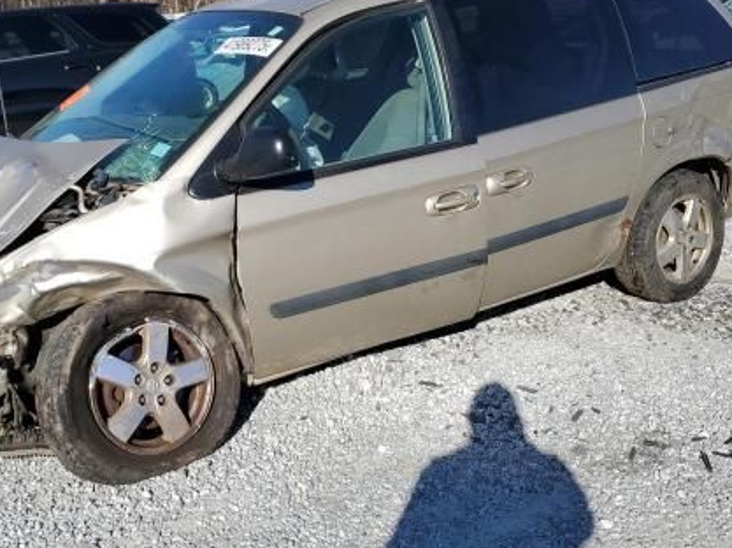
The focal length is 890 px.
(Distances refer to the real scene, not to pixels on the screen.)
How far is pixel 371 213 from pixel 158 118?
0.97 m

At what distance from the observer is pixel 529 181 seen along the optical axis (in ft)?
13.0

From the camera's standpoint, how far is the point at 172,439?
11.0 feet

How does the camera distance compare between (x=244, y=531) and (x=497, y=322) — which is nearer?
(x=244, y=531)

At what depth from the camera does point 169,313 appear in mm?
3292

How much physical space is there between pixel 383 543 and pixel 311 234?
1163mm

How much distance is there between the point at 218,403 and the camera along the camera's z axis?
11.2ft

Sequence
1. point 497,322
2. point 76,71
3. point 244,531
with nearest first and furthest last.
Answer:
point 244,531 → point 497,322 → point 76,71

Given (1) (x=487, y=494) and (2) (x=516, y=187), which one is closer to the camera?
(1) (x=487, y=494)

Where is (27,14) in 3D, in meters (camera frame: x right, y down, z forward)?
(-3.28, -2.51, 8.29)

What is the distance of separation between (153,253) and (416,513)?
132cm

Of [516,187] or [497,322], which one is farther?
[497,322]

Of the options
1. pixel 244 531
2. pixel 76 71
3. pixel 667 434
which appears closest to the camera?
pixel 244 531

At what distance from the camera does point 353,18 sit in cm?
369

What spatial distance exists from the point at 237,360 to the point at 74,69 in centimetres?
578

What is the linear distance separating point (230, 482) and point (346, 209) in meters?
1.14

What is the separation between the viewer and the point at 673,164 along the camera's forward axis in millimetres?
4623

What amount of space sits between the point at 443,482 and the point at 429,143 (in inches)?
54.0

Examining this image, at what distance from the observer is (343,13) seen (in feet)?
12.0

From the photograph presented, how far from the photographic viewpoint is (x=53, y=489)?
332cm

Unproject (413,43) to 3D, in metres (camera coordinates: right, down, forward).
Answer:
(0.20, -1.00, 3.81)

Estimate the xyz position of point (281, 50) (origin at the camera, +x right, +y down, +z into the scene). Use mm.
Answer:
(-340, -903, 3521)

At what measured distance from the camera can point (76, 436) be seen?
10.3 feet
